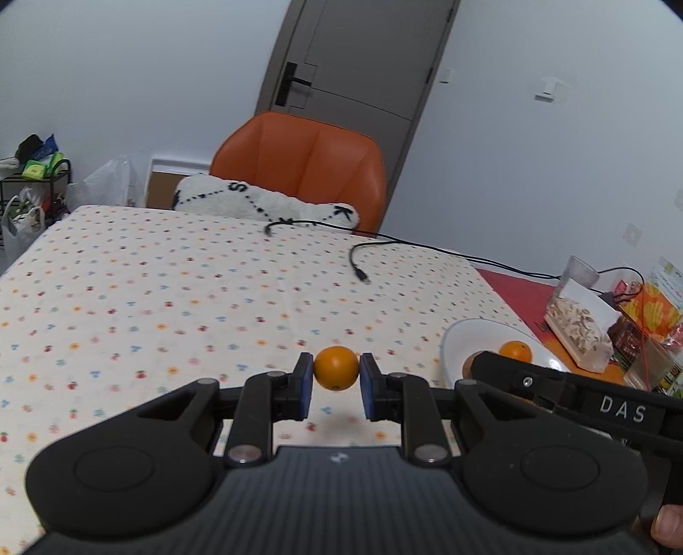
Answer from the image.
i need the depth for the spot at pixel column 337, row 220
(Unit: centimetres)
75.5cm.
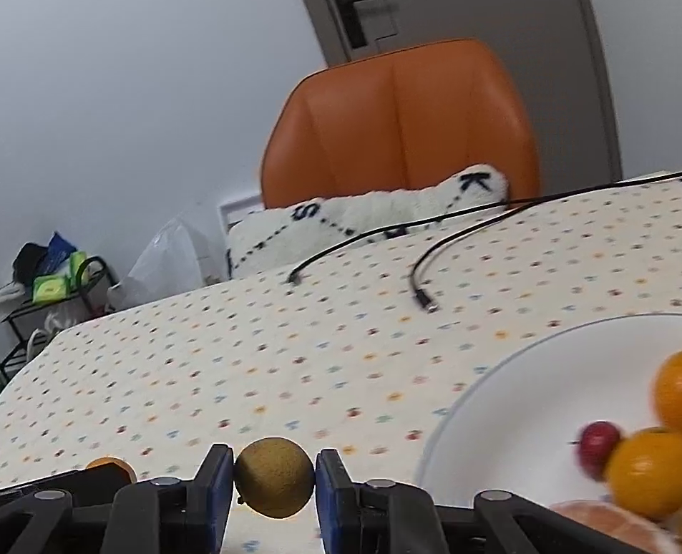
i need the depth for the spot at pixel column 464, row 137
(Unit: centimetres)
79.0cm.
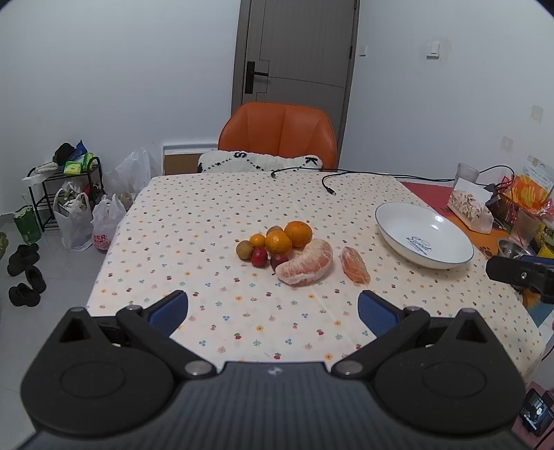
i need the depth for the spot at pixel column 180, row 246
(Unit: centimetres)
36.6cm.
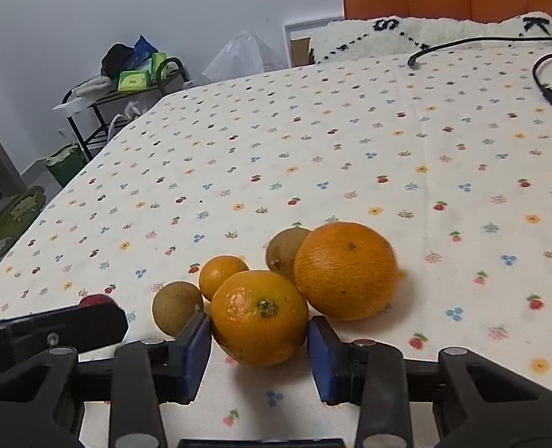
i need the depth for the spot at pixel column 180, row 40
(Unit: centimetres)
171.4cm.
